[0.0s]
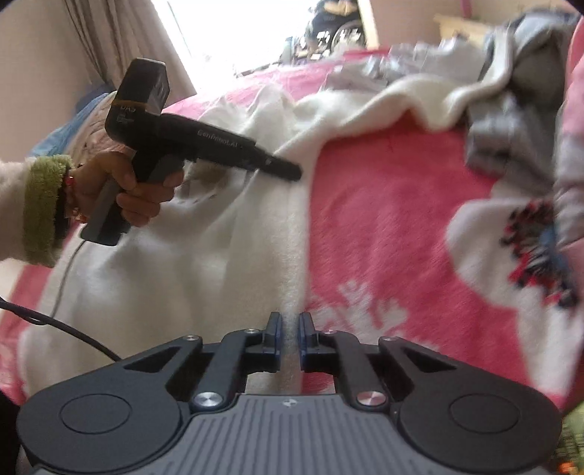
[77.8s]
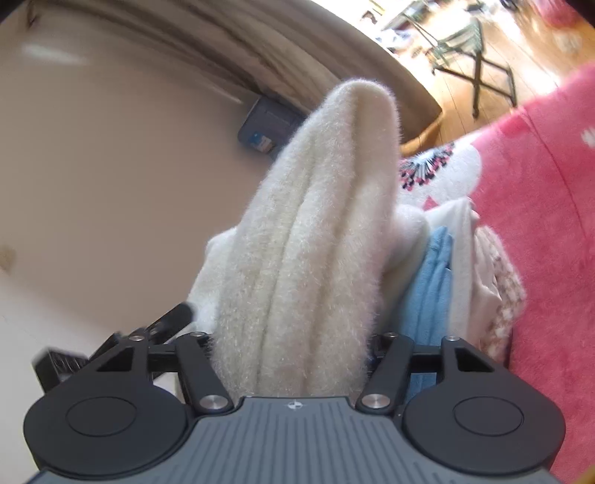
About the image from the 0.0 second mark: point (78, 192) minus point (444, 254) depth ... 3.3 centimetres
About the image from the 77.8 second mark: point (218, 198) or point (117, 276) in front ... point (117, 276)
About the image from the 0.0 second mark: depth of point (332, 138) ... 34.1 centimetres
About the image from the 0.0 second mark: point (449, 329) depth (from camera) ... 15.5 centimetres
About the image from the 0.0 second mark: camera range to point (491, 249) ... 18.2 centimetres
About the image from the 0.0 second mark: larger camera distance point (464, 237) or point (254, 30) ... point (254, 30)
